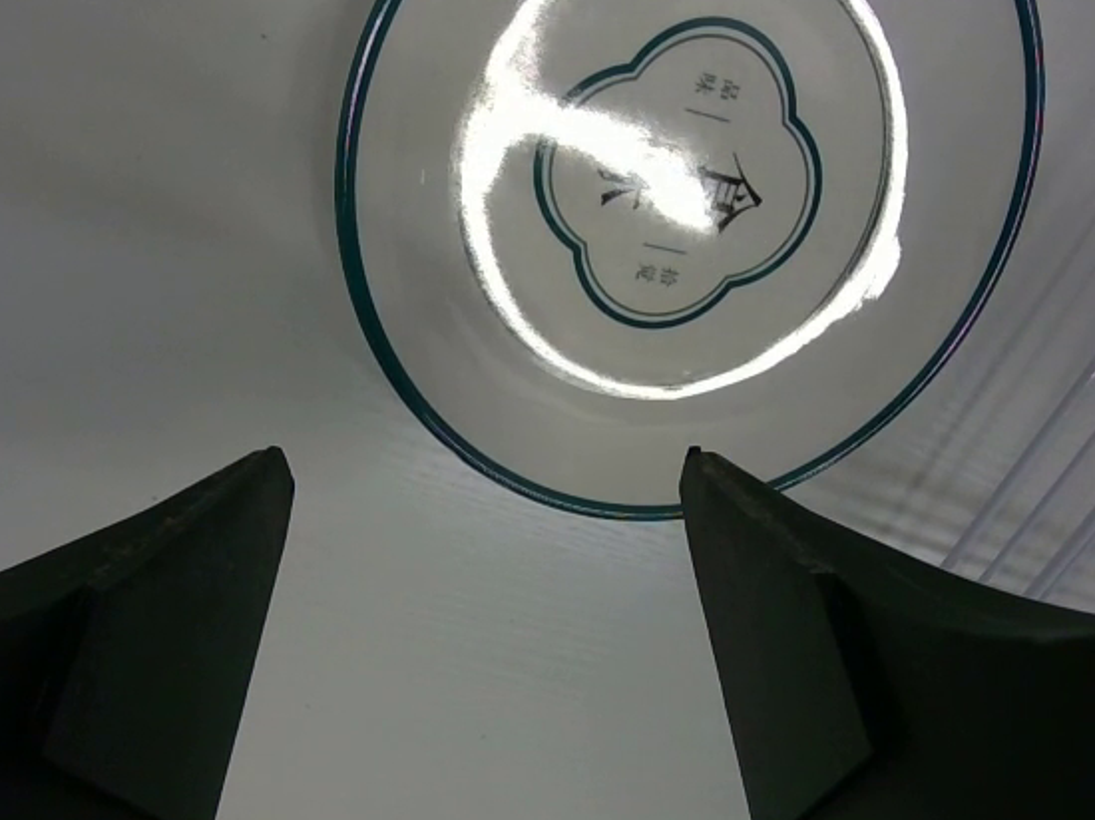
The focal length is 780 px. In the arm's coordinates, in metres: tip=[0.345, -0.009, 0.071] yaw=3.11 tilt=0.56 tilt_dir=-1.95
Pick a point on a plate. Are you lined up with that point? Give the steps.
Plate: at (689, 154)
Going straight down, the gripper lands at: (441, 360)
Offset right in the image: about 0.065 m
Offset up in the image: about 0.051 m
Image right, in the arm's axes = (cos(yaw), sin(yaw)) = (cos(3.11), sin(3.11)) = (-1.000, 0.032)
Image up, in the arm's axes = (-sin(yaw), cos(yaw)) = (-0.032, -1.000)
Move = offset right * image right + offset up * image up = 0.065 * (-1.000, 0.032) + 0.051 * (-0.032, -1.000) = (-0.067, -0.049) m
New position = tip + move = (0.345, -0.009) + (-0.067, -0.049) = (0.278, -0.058) m
Distance to move = sqrt((-0.067)^2 + (-0.049)^2) = 0.083 m
Lined up (within 0.02 m)? 0.083 >= 0.02, so no
